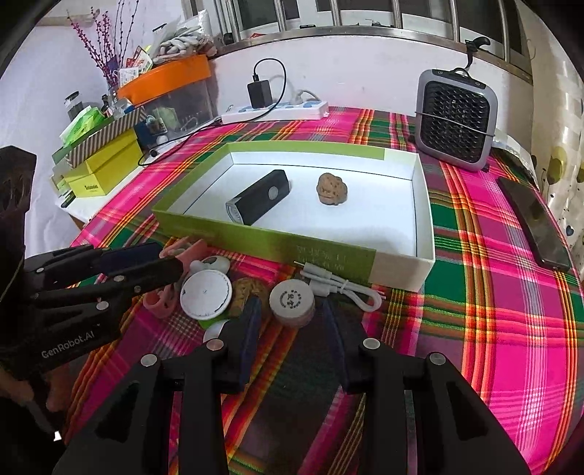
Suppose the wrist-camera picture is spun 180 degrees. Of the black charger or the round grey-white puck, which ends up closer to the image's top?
the round grey-white puck
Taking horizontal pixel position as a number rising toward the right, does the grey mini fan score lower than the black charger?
no
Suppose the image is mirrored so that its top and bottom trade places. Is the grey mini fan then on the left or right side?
right
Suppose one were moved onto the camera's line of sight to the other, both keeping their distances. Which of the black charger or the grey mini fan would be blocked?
the black charger
